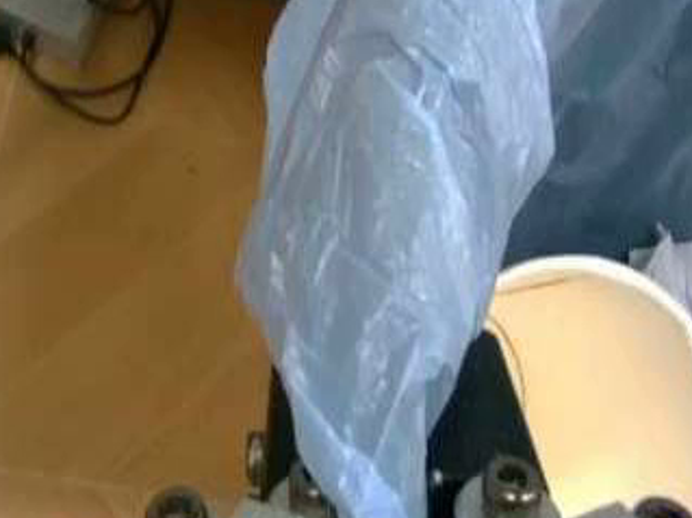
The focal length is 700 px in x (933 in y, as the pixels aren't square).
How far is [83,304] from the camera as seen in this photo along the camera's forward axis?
892 millimetres

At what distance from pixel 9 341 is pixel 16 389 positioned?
0.048 metres

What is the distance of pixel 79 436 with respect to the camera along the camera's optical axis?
0.837 metres

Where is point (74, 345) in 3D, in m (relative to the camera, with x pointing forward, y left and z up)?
(0.872, 0.340, -0.082)

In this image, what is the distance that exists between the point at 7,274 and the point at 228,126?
339 mm

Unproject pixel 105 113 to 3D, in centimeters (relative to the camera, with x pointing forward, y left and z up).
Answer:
(98.9, 33.8, 15.2)

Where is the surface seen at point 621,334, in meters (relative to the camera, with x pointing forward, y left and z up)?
(0.155, -0.059, -0.012)

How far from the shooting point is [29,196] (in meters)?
0.922

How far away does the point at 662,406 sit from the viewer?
15.6 cm

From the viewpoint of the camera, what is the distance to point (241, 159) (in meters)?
1.018

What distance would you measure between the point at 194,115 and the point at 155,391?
31.5 centimetres

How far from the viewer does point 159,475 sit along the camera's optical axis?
843 mm

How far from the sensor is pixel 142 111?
1.005m

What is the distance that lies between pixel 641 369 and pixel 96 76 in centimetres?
97.0

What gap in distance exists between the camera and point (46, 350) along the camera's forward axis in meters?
0.862

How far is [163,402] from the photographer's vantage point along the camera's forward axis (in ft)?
2.874
